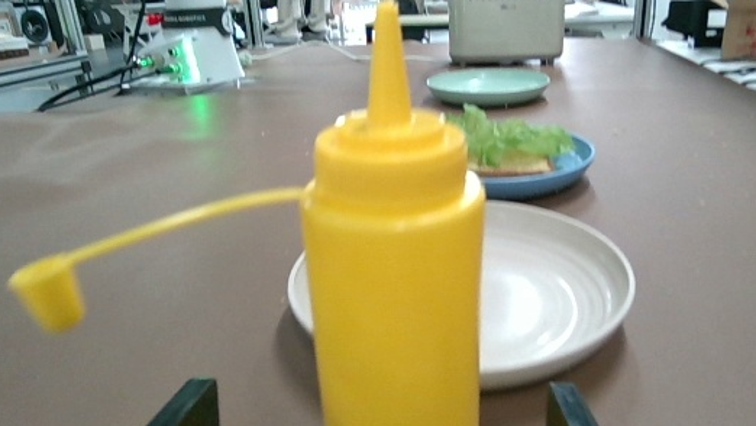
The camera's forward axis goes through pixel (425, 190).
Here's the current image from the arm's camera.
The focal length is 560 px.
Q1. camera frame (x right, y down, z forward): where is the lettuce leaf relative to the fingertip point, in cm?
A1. (7.7, -10.7, 37.3)

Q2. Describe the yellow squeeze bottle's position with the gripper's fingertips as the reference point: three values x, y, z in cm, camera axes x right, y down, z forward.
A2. (0.4, -5.7, -4.1)

